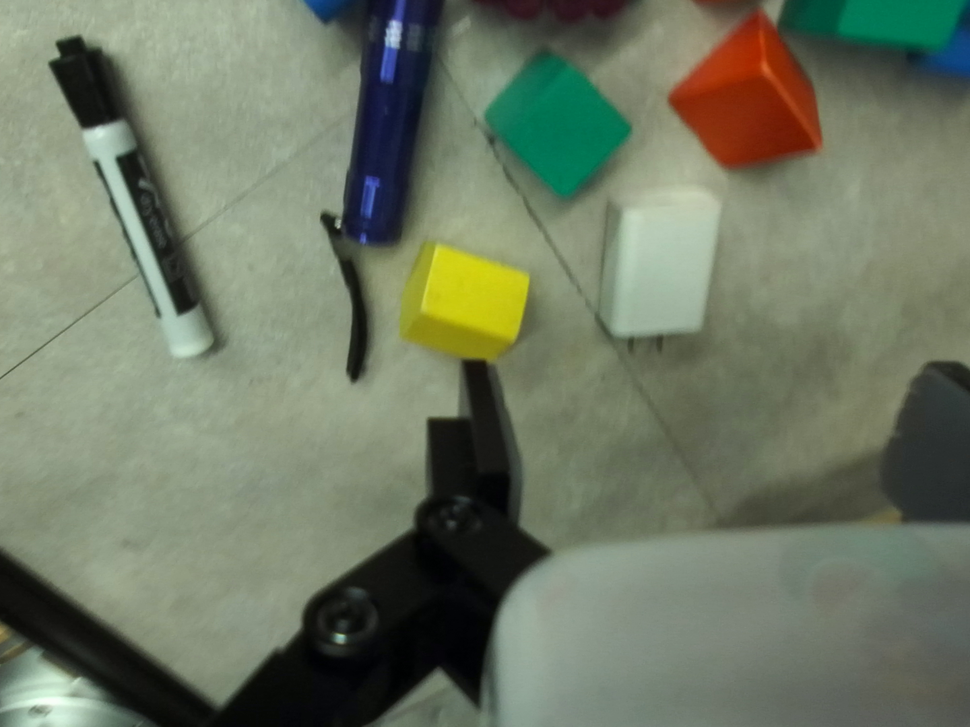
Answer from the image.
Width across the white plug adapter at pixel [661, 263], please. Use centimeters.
4.3 cm.
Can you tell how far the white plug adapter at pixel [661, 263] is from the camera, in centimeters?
28.3 cm.
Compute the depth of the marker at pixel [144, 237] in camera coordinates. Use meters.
0.269 m.
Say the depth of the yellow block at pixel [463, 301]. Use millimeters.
272 mm.
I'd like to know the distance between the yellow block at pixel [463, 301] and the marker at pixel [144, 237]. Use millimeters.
122 mm.
